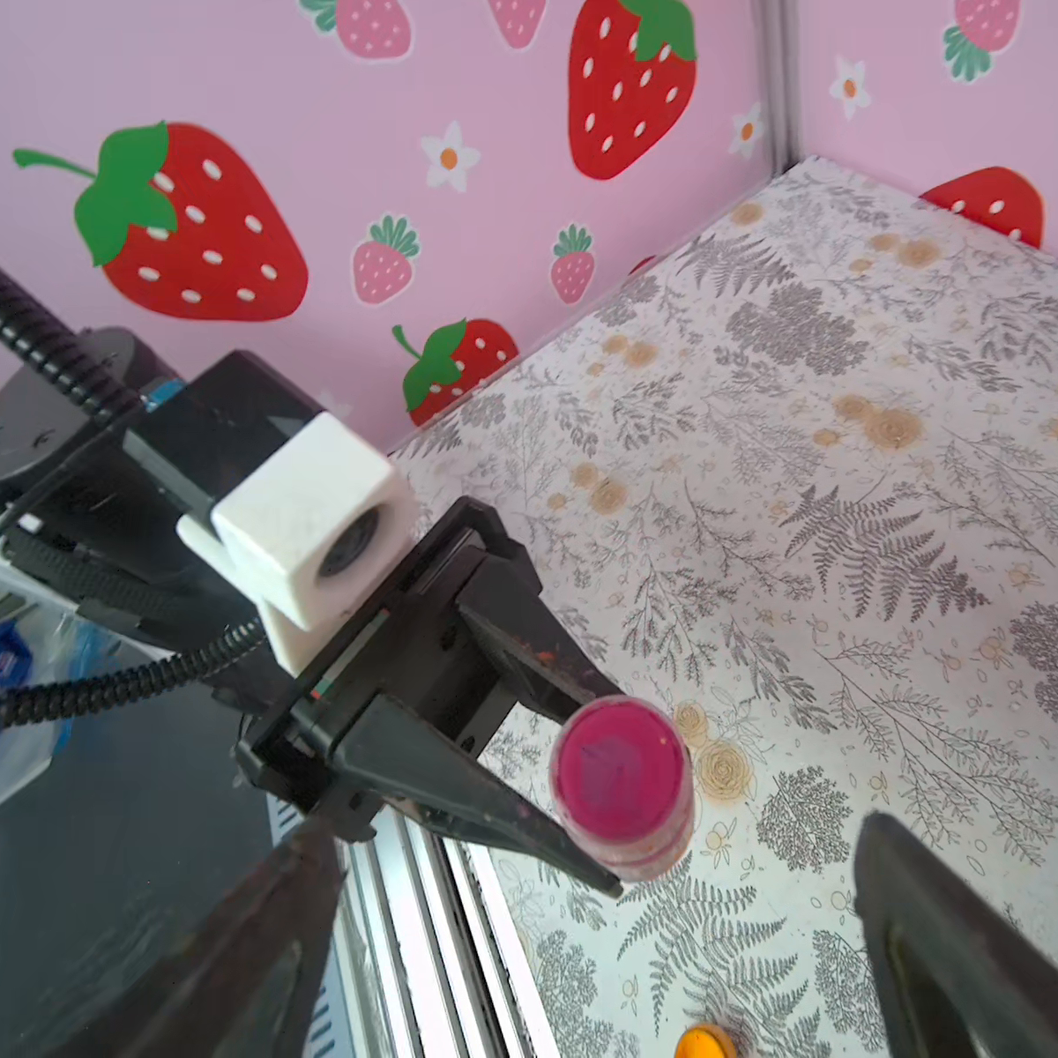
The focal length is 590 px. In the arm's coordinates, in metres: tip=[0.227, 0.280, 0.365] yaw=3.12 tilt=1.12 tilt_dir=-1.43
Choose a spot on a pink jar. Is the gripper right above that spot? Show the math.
Pink jar: pixel (616, 762)
Going straight down, the gripper lands at: (660, 892)
Offset right in the image ≈ -0.005 m
Offset up in the image ≈ 0.023 m
Image right, in the arm's axes = (cos(yaw), sin(yaw)) = (cos(3.12), sin(3.12)) = (-1.000, 0.022)
Image up, in the arm's axes = (-sin(yaw), cos(yaw)) = (-0.022, -1.000)
Move = offset right × image right + offset up × image up = -0.005 × (-1.000, 0.022) + 0.023 × (-0.022, -1.000) = (0.004, -0.023) m
New position = tip + move = (0.227, 0.280) + (0.004, -0.023) = (0.231, 0.257) m
Length of the move = √(0.004² + (-0.023)²) = 0.023 m
Lined up (within 0.02 m)? 0.023 ≥ 0.02, so no
